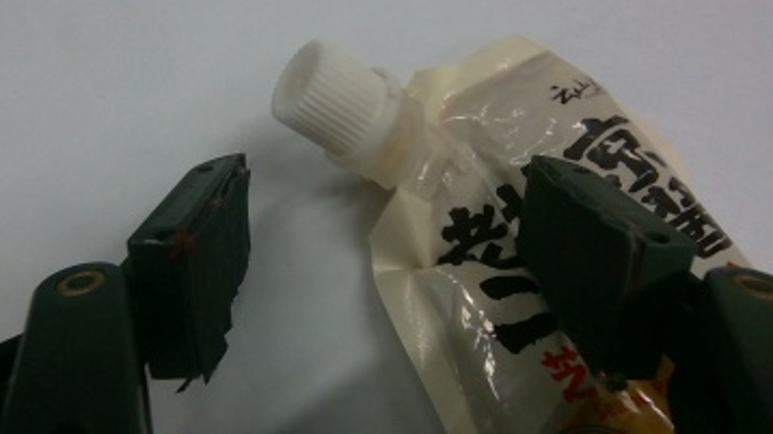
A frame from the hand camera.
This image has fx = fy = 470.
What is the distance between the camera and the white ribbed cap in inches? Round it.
3

